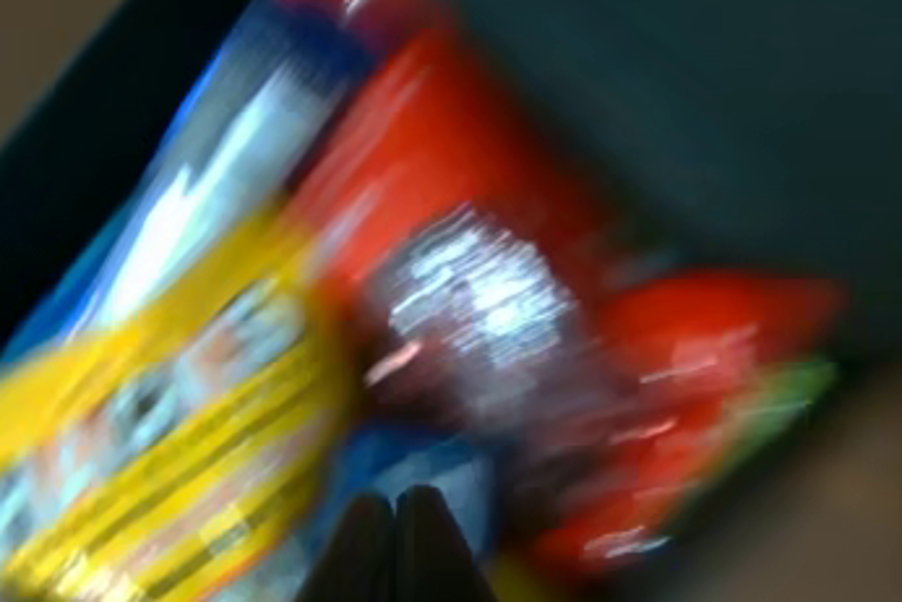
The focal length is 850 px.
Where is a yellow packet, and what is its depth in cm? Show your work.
Location: (108, 480)
Edge pixels: (65, 345), (216, 592)
Size in the image = √((216 - 65)² + (592 - 345)²) = 289 px
Physical size ≈ 6.5 cm
Distance = focal length × physical size / size in the image = 850 × 6.5 / 289 = 19.1 cm
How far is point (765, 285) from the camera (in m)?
0.18
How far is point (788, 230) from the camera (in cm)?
17.6
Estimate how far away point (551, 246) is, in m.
0.20
